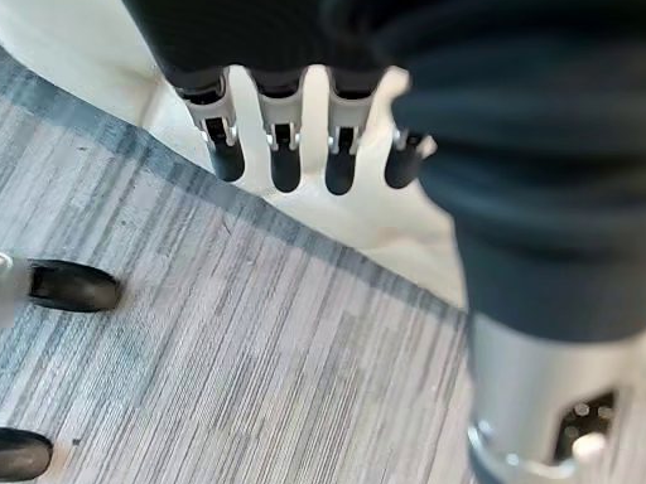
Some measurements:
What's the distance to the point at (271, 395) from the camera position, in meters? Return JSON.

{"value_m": 0.713}

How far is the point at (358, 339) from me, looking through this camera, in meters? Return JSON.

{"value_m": 0.795}

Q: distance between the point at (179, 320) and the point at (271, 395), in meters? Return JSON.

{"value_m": 0.212}

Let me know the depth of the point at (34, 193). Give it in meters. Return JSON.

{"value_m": 0.582}

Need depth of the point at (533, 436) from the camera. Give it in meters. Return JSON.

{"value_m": 0.075}

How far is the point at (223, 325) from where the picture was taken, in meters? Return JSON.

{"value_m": 0.682}

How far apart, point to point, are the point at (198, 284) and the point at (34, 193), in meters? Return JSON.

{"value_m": 0.255}

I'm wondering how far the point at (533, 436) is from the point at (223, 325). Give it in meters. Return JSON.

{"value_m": 0.650}

